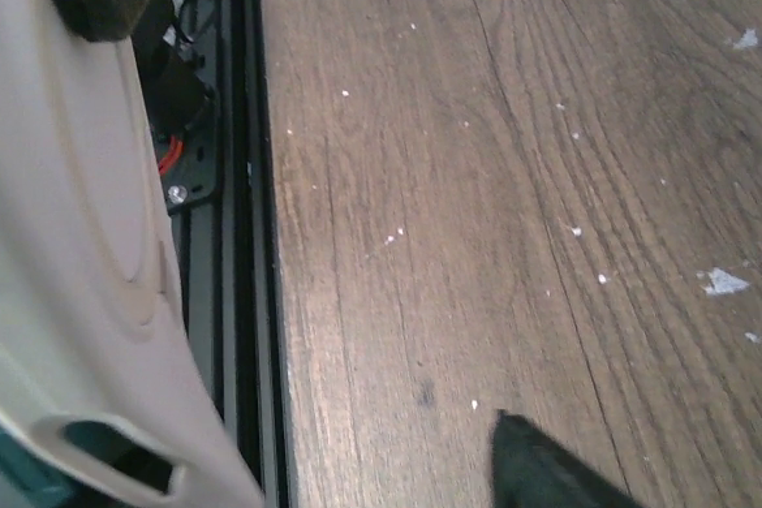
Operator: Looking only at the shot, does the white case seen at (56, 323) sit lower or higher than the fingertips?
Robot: higher
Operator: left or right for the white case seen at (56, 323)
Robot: left
